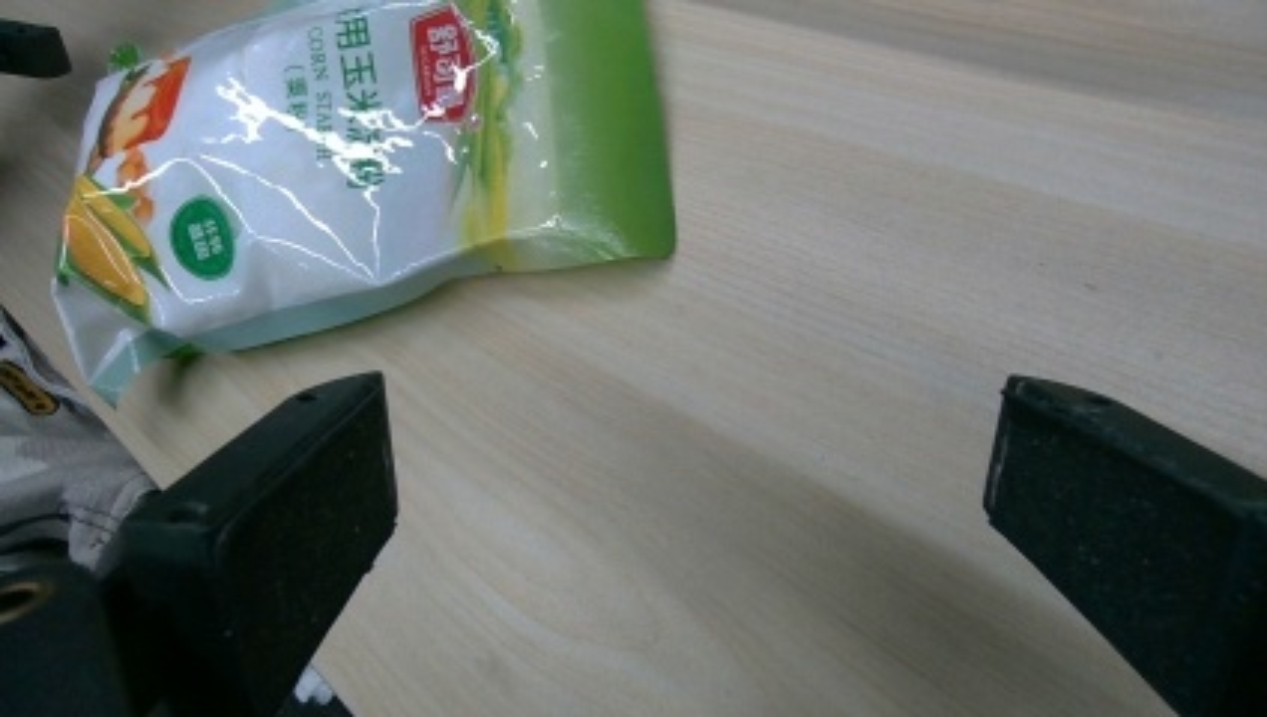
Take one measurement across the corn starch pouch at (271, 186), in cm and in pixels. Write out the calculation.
Real size ~ 20.0 cm
Edge pixels: (61, 242), (653, 85)
Apparent size = sqrt((653 - 61)**2 + (242 - 85)**2) = 612 px
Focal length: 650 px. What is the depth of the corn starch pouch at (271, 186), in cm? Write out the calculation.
Distance = focal length * real size / apparent size = 650 * 20.0 / 612 = 21.2 cm
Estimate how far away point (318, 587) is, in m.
0.072
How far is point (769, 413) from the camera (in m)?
0.155
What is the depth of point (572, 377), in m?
0.179
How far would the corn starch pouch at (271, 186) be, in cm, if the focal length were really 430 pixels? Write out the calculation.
Distance = focal length * real size / apparent size = 430 * 20.0 / 612 = 14.1 cm
